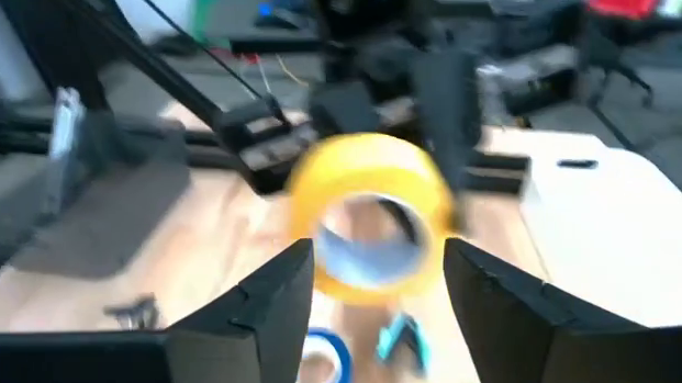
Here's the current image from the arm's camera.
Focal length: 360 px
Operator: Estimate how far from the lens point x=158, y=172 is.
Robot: About 404 millimeters.
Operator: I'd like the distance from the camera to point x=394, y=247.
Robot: About 138 millimeters.
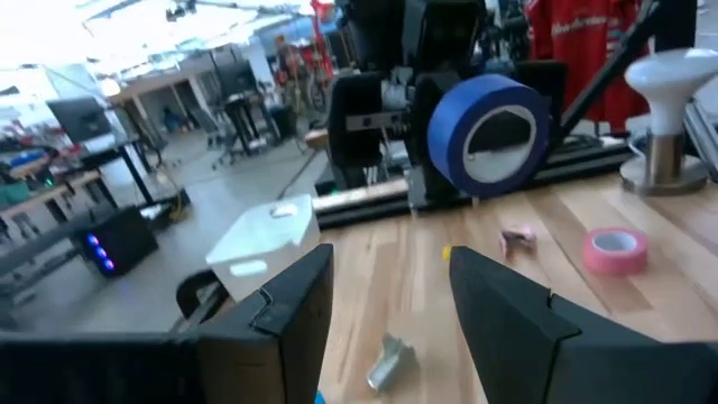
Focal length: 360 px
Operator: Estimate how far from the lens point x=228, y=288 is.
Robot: About 559 millimeters.
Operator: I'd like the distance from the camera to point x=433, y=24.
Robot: About 255 millimeters.
